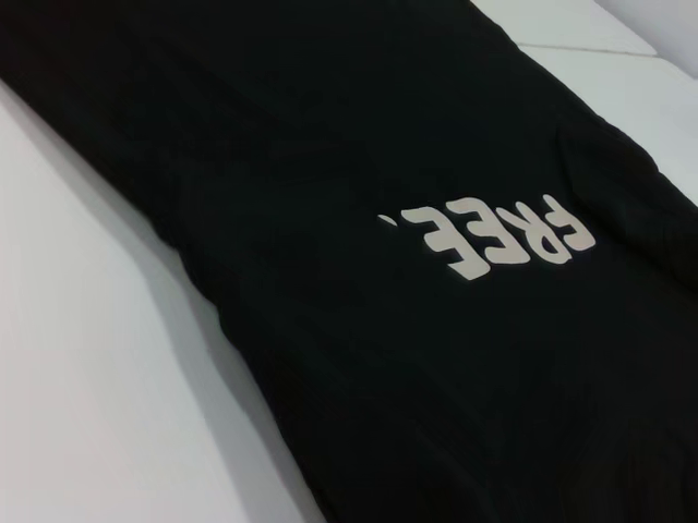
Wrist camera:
How far into the scene is the spot at pixel <639, 28>, counting from the camera? Give it in metres.
Answer: 0.972 metres
The spot at pixel <343, 209> is how far from the camera? Give it in metres.
Answer: 0.346 metres
Find the distance between the spot at pixel <682, 44> and the camera. Give it in metres.
Answer: 0.936 metres
The spot at pixel <556, 288> nearer to the lens than the spot at pixel <639, 35>? Yes or no?
Answer: yes
What depth would a depth sensor at the camera report for the spot at pixel <602, 234>? Give it in metres.
Answer: 0.457 metres
I'm wondering how far the spot at pixel <343, 209> is from the spot at pixel <602, 234>. Give it in metres.
Answer: 0.210 metres
Depth to the spot at pixel <109, 307>, please. Give it in metres.
Answer: 0.255 metres
